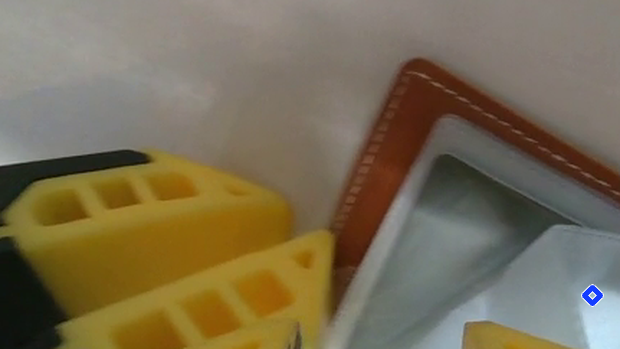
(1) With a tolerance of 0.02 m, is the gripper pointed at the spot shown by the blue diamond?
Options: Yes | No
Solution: No
